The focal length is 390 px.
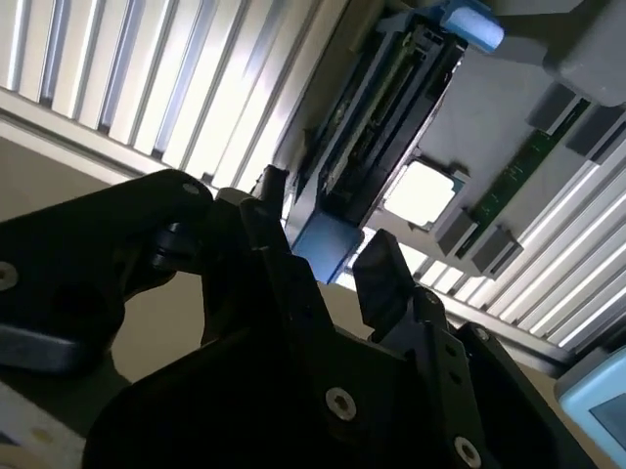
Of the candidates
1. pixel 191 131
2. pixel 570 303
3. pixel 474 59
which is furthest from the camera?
pixel 570 303

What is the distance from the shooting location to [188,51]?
25.4cm

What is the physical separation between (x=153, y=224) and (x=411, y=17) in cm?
11.1

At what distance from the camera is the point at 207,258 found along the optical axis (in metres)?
0.105

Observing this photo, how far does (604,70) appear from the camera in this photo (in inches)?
4.98

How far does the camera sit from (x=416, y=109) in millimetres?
123

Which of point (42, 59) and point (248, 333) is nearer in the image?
point (248, 333)

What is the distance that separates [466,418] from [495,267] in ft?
0.848

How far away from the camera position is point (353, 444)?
60 millimetres

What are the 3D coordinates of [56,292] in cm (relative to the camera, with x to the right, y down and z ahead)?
(-4.2, 1.0, 6.4)

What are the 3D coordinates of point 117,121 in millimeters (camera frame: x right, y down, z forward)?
(-140, -81, 279)

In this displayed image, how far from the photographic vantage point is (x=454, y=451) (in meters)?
0.065

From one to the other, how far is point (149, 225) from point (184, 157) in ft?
0.724

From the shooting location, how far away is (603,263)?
1.114 ft

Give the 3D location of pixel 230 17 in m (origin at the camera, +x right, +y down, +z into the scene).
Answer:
(-0.051, -0.136, 0.243)

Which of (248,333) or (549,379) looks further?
(549,379)

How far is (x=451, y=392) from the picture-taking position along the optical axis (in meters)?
0.079

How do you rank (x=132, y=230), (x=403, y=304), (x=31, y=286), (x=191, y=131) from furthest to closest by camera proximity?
(x=191, y=131), (x=403, y=304), (x=132, y=230), (x=31, y=286)

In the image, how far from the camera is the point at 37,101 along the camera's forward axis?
27.3cm

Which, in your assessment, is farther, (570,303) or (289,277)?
(570,303)

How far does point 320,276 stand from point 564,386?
367 mm

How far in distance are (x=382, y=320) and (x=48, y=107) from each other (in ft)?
0.947

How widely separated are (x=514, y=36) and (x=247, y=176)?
0.195 metres
